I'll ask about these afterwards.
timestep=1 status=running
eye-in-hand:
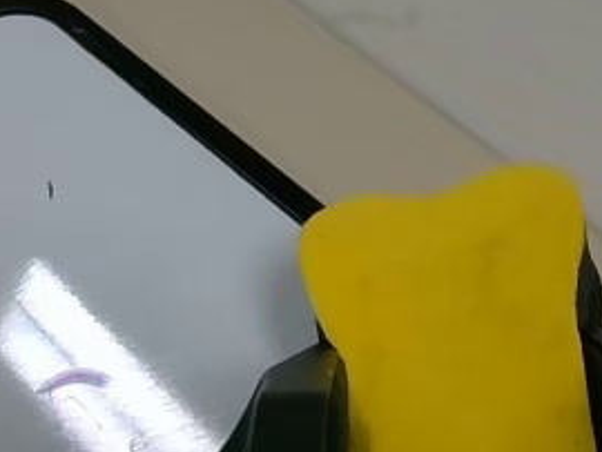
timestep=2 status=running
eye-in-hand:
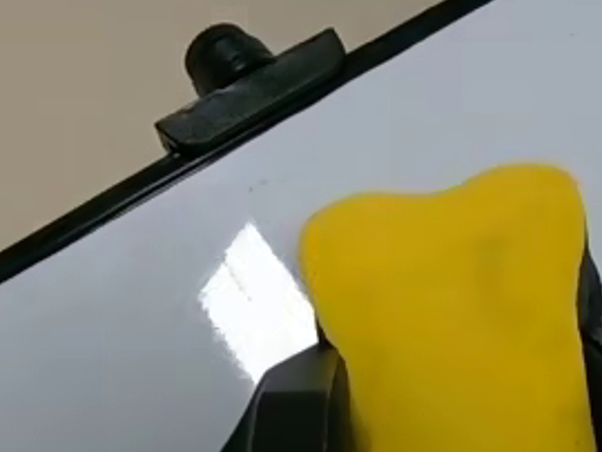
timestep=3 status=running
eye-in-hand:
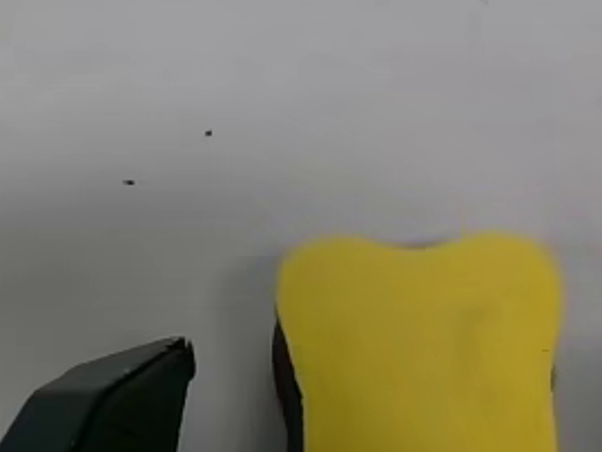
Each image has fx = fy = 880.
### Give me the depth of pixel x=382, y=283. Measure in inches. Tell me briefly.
Around 4 inches.

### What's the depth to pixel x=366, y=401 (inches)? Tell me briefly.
It's about 4 inches away.

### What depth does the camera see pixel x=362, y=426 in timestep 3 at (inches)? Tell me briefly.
4 inches from the camera.

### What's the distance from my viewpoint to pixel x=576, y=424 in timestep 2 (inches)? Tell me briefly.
Pixel x=576, y=424 in timestep 2 sits about 3 inches away.

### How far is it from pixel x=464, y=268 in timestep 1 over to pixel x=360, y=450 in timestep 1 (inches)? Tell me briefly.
approx 1 inch

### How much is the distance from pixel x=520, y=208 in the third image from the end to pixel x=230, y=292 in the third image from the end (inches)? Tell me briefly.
They're about 2 inches apart.

